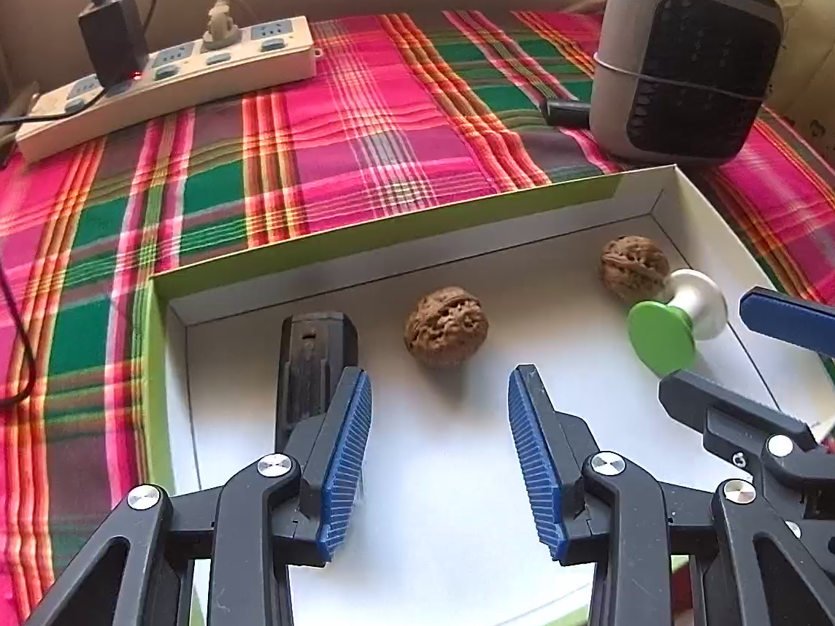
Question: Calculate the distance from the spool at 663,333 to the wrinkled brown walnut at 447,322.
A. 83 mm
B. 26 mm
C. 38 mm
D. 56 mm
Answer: A

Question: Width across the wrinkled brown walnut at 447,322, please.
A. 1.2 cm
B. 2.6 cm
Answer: B

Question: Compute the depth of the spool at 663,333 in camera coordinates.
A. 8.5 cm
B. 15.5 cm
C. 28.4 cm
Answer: B

